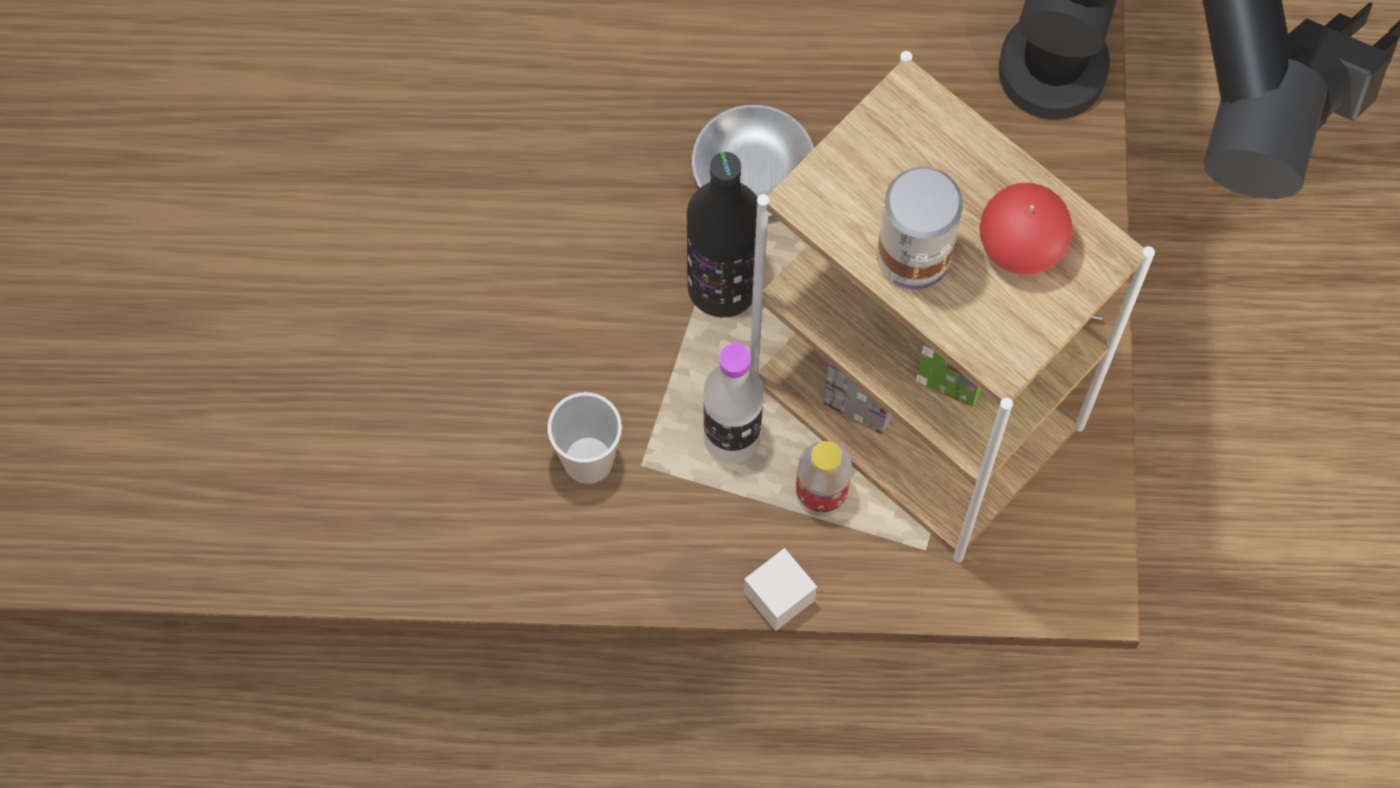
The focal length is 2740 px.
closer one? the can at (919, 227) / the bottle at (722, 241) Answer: That's the can.
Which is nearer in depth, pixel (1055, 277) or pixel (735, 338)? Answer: Pixel (1055, 277), I think.
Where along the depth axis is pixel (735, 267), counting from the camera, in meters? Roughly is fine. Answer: Pixel (735, 267) sits about 2.8 metres away.
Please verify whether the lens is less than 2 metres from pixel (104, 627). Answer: No
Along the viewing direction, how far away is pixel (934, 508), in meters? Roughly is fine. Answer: Somewhere near 2.8 metres.
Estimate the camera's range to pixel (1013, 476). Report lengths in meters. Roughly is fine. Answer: The depth is 2.8 metres.
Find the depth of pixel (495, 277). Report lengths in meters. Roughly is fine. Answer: Close to 2.9 metres.
